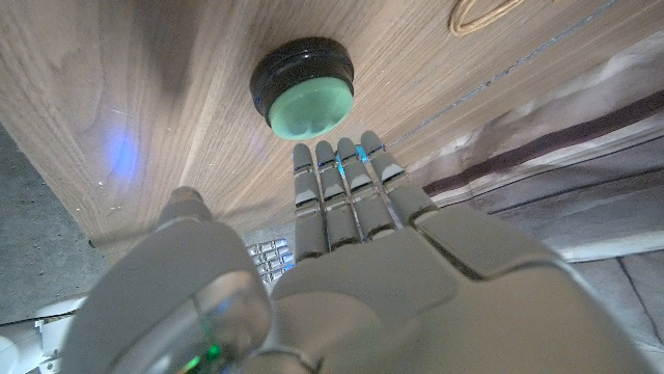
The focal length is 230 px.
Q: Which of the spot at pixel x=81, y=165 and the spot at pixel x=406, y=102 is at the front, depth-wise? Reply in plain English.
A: Of the two, the spot at pixel x=81, y=165 and the spot at pixel x=406, y=102, the one nearest the camera is the spot at pixel x=81, y=165.
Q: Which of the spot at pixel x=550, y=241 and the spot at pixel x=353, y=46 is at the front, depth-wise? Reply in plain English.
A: Of the two, the spot at pixel x=550, y=241 and the spot at pixel x=353, y=46, the one nearest the camera is the spot at pixel x=353, y=46.
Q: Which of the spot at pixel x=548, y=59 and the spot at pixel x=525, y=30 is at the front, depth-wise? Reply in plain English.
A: Of the two, the spot at pixel x=548, y=59 and the spot at pixel x=525, y=30, the one nearest the camera is the spot at pixel x=525, y=30.
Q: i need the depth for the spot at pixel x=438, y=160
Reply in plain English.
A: The depth of the spot at pixel x=438, y=160 is 25.5 inches.
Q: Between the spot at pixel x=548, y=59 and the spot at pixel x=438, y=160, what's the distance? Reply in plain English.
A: The distance separating the spot at pixel x=548, y=59 and the spot at pixel x=438, y=160 is roughly 13.0 inches.
